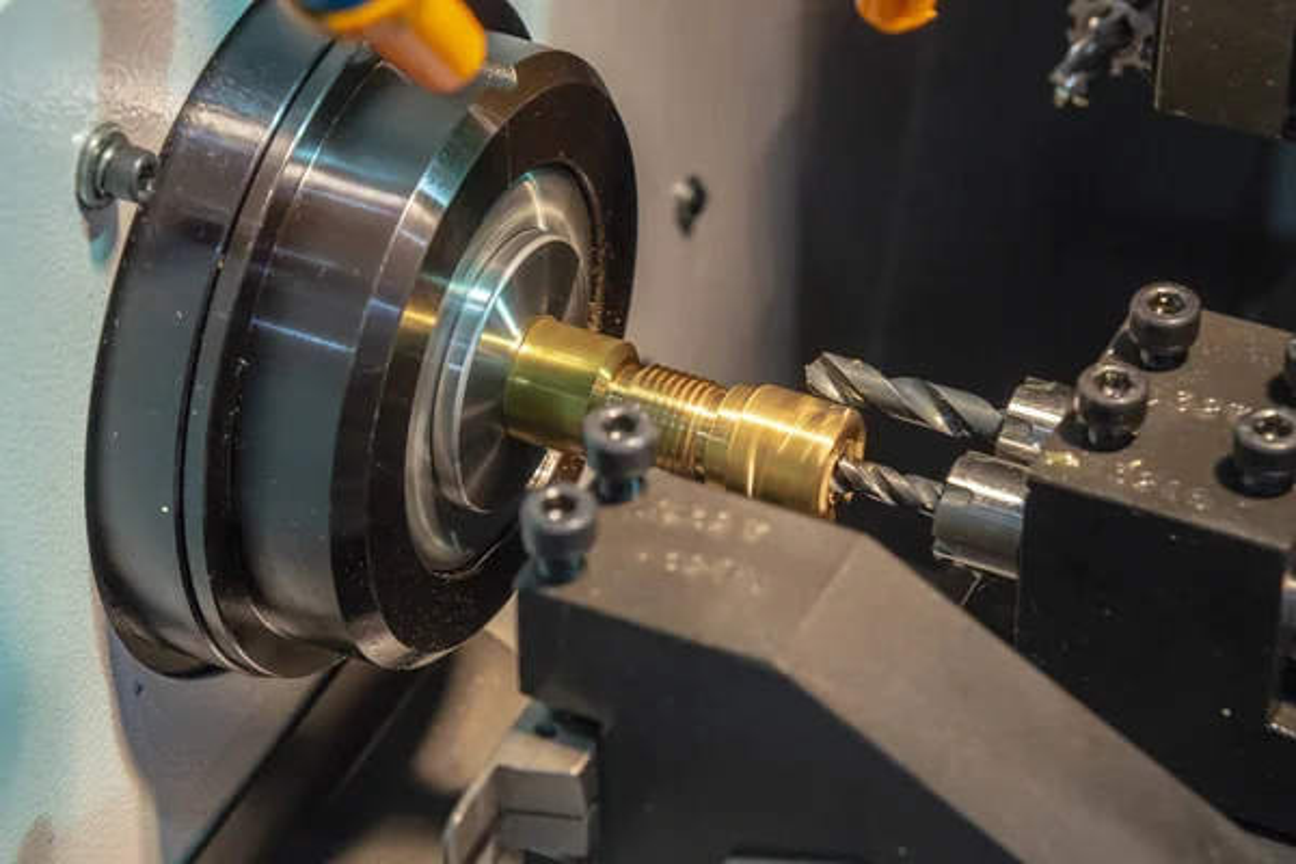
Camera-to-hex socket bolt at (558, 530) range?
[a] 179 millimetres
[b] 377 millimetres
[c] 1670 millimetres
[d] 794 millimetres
b
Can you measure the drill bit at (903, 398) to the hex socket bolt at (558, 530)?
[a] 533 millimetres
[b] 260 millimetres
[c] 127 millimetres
c
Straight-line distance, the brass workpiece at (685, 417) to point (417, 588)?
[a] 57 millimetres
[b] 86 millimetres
a
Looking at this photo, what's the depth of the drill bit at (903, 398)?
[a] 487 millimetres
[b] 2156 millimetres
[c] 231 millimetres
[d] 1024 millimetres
a
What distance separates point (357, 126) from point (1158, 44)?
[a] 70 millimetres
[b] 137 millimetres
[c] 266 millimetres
b
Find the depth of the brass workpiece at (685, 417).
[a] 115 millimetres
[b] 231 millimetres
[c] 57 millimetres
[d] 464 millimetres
d
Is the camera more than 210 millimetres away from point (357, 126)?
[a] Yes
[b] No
a
